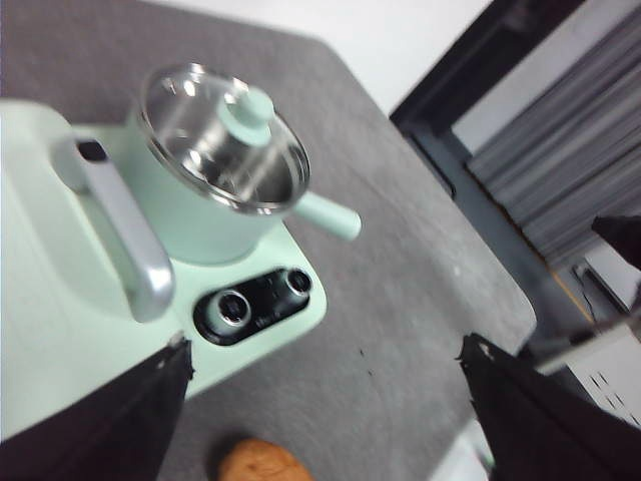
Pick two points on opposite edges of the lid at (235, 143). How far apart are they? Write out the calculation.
Actual size ~ 15.8 cm
Edges: (140, 101), (307, 176)
Size in pixels = sqrt((307 - 140)**2 + (176 - 101)**2) = 183 px
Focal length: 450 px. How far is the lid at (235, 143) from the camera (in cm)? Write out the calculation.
Distance from the camera = focal length * actual size / size in pixels = 450 * 15.8 / 183 = 38.9 cm
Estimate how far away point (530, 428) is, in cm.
8.8
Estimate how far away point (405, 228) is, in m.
0.781
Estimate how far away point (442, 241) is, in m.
0.836
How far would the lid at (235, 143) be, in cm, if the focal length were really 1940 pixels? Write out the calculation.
Distance from the camera = focal length * actual size / size in pixels = 1940 * 15.8 / 183 = 167.5 cm
